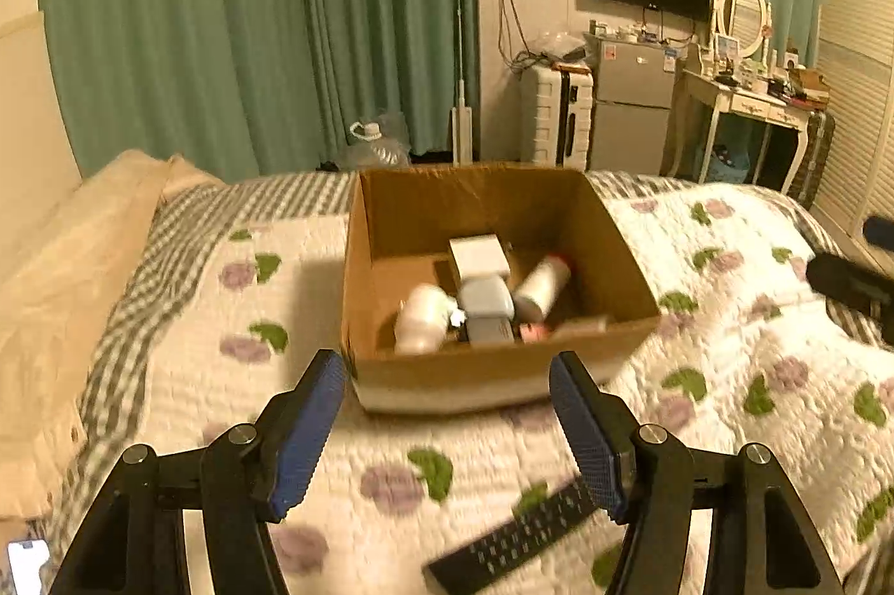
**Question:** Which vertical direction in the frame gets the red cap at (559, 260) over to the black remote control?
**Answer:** down

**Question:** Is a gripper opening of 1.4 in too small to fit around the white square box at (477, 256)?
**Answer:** yes

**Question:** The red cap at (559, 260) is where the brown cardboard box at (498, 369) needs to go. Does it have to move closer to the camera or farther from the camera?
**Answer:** farther

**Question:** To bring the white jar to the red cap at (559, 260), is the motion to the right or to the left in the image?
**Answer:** right

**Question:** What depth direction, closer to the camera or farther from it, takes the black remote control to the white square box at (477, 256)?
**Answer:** farther

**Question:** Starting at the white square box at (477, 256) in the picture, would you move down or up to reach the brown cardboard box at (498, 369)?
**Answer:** down

